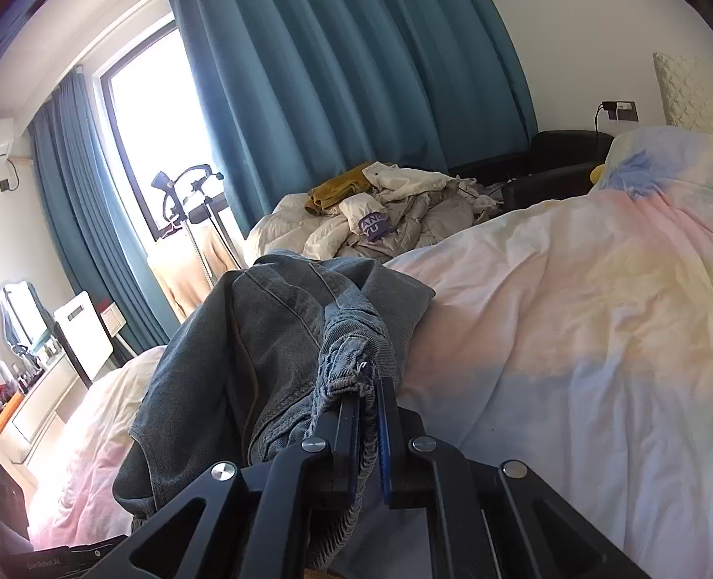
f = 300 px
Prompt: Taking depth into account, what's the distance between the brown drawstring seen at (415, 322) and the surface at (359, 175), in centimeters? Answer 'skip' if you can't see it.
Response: skip

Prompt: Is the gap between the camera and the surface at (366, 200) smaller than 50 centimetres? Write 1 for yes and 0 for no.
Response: 0

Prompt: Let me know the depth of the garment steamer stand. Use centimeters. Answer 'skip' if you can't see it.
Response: 104.9

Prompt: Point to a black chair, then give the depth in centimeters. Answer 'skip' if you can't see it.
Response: (561, 158), 111.2 centimetres

